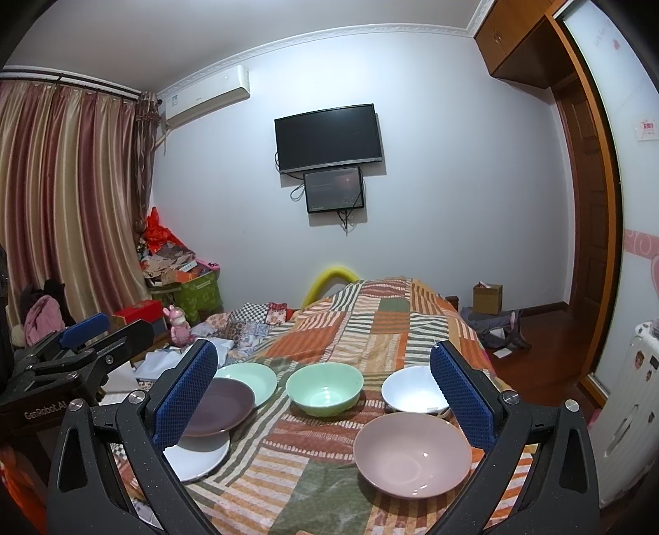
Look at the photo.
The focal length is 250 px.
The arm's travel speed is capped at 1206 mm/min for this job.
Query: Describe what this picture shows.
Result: A gripper with blue textured pads is held over bowls and plates on a patchwork-covered bed in a bedroom with striped curtains and a wall-mounted screen.
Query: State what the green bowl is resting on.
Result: The green bowl is resting on the patchwork-patterned bedspread.
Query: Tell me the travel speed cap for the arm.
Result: 1206 mm/min
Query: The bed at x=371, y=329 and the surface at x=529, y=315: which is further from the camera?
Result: The surface at x=529, y=315
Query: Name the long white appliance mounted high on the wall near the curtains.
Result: An air conditioner
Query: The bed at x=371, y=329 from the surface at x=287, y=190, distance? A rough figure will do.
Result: Approximately 1.4 metres
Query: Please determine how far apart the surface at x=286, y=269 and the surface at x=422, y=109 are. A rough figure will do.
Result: Approximately 1.6 metres
